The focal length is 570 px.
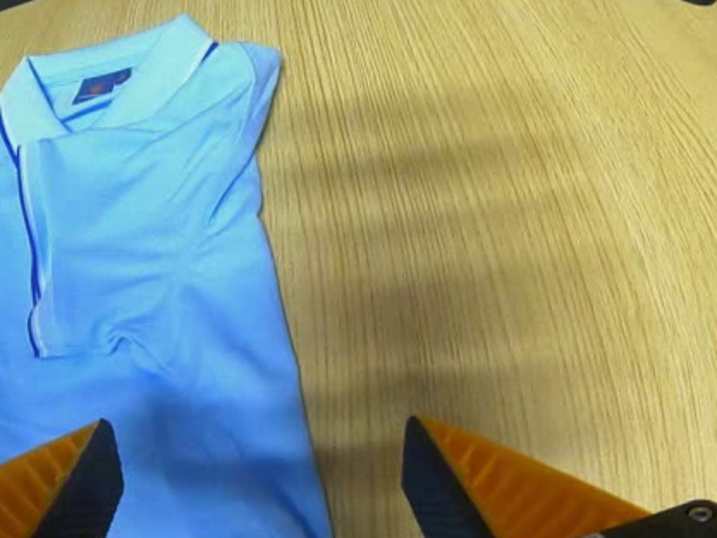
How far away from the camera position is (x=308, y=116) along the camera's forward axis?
0.294 m

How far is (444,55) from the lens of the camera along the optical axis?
1.011 ft

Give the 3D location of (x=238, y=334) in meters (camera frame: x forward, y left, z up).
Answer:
(0.233, 0.051, -0.033)

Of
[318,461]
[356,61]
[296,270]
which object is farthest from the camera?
[356,61]

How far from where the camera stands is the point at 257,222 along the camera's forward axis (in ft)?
0.845

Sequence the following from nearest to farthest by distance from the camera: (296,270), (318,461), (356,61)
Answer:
(318,461) → (296,270) → (356,61)

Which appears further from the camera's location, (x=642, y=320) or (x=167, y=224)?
(x=167, y=224)

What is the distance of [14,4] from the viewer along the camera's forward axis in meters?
0.388

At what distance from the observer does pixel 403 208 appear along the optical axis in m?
0.262

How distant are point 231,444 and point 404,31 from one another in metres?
0.286

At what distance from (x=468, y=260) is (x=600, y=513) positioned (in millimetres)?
160

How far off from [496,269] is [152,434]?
170mm

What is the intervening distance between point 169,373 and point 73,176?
0.464ft

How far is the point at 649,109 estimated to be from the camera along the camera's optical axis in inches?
10.92

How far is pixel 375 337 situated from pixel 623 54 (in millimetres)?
252

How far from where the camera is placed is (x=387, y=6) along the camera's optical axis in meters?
0.334

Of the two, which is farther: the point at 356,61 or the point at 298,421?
the point at 356,61

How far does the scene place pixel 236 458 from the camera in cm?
21.0

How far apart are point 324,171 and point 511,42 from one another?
6.21 inches

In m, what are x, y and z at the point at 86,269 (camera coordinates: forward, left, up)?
(0.247, 0.132, -0.003)

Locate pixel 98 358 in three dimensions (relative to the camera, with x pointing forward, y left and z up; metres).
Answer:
(0.231, 0.117, -0.050)

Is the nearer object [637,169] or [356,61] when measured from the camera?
[637,169]

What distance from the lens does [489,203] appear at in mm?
259
